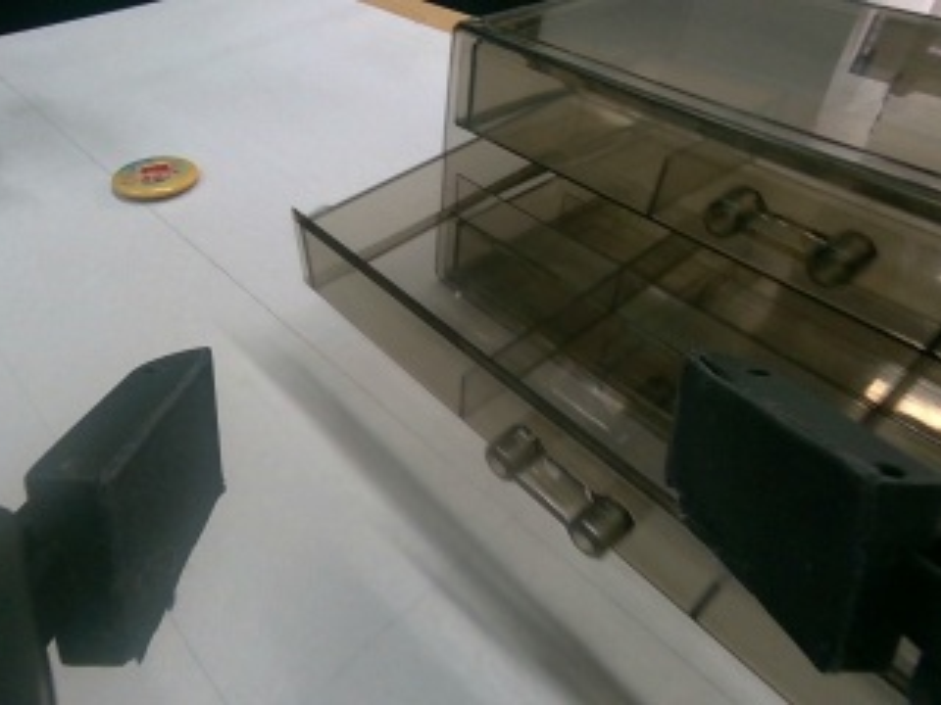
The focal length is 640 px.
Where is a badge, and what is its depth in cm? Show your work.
Location: (157, 177)
Edges: (113, 179), (198, 179)
Span in pixels = 198 − 113 = 85 px
Actual span ≈ 4.4 cm
Distance from the camera = focal length × actual span / span in pixels = 640 × 4.4 / 85 = 33.1 cm
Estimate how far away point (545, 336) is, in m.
0.239
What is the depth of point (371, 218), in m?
0.213
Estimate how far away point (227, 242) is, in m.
0.297
